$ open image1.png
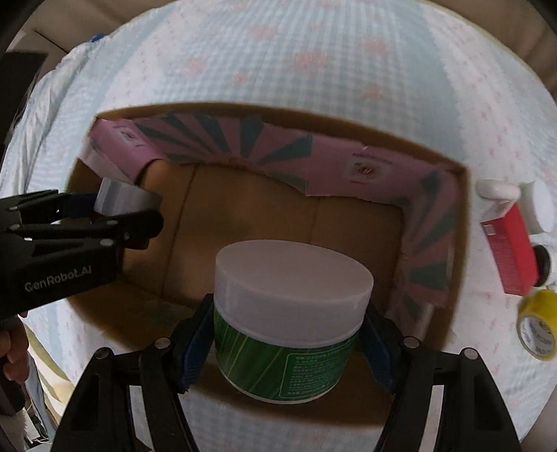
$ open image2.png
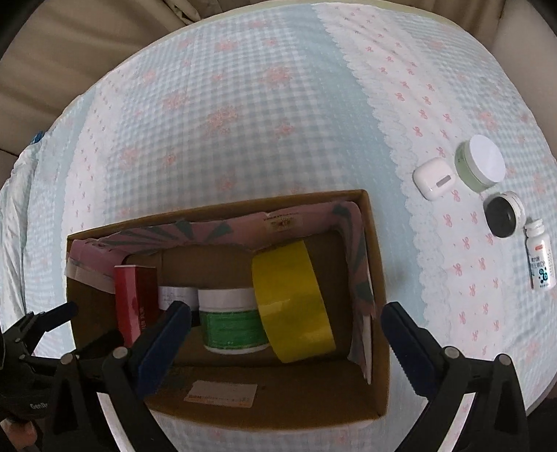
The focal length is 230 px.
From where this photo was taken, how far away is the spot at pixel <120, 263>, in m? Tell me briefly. 0.242 m or so.
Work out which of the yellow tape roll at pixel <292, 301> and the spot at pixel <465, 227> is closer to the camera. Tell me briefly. The yellow tape roll at pixel <292, 301>, by the look of it.
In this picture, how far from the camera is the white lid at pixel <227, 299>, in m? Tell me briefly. It's roughly 0.167 m from the lens.
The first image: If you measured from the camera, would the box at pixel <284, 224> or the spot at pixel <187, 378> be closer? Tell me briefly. The closer one is the spot at pixel <187, 378>.
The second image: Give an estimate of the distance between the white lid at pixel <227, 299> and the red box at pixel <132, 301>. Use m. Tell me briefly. My estimate is 0.126 m.
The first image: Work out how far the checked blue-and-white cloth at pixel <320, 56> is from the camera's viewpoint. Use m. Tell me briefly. Estimated at 0.219 m.
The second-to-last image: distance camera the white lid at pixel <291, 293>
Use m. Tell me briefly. It's about 0.068 m away.
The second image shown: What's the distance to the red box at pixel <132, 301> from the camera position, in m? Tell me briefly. 0.198 m, roughly.
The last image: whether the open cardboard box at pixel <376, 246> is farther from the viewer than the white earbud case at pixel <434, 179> no
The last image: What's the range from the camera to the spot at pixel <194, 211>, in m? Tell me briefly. Maybe 0.149 m.
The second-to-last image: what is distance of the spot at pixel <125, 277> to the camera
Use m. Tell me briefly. Depth: 0.212 m.
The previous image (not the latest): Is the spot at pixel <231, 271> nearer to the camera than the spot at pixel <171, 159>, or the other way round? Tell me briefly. Looks like the spot at pixel <231, 271>.
